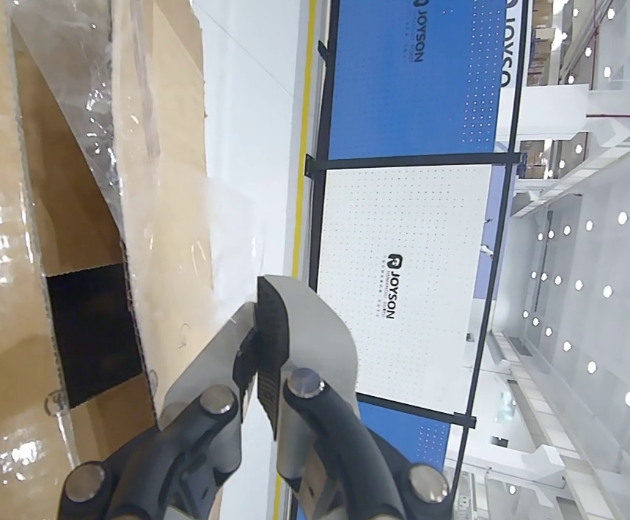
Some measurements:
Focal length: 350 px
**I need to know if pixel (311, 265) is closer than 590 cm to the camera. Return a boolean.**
True

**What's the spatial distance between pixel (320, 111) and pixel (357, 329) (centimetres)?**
The distance is about 148.2 cm.

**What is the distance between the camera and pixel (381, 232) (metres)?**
Roughly 2.333 m from the viewpoint.

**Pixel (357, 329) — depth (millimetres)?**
About 2384 mm.

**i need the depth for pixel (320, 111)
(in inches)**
Approximately 98.1 in.

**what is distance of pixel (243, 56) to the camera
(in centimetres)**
166.2 cm.

